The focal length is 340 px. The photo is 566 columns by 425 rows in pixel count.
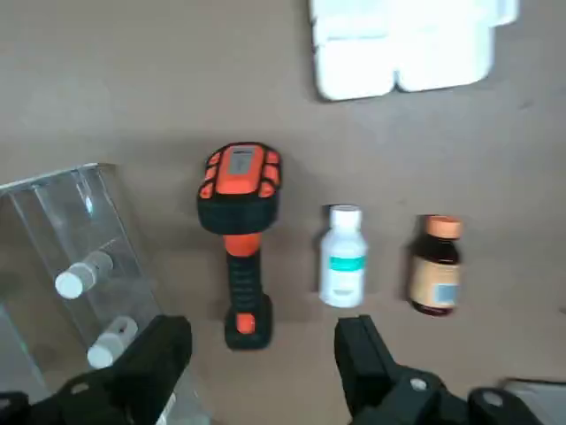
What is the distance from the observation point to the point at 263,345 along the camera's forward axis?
1.062ft

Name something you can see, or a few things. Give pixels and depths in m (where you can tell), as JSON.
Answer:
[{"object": "clear vial rack", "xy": [72, 211]}, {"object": "brown bottle", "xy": [434, 265], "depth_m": 0.337}, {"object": "white bottle", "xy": [343, 259], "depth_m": 0.333}, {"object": "barcode scanner", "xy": [240, 235], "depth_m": 0.276}]

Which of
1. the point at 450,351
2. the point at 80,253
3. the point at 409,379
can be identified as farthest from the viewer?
the point at 450,351

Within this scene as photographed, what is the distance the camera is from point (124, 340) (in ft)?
1.219

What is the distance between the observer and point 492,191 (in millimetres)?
355

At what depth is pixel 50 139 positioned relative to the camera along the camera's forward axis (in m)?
0.347

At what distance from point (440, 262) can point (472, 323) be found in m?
0.120

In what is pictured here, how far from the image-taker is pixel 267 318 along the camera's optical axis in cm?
32.9

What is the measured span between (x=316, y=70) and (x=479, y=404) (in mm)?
305

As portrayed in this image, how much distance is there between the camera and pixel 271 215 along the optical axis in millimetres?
279

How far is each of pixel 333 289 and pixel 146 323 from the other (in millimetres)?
229

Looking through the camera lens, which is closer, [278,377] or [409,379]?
[409,379]

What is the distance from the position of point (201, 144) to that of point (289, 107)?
0.316ft

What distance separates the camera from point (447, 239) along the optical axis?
336 millimetres

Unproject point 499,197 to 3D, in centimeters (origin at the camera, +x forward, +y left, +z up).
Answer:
(35.6, -22.4, 2.0)

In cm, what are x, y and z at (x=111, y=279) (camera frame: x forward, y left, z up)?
(38.9, 19.9, -7.2)

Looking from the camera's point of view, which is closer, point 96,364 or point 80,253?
point 96,364

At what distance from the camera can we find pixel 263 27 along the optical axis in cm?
31.5
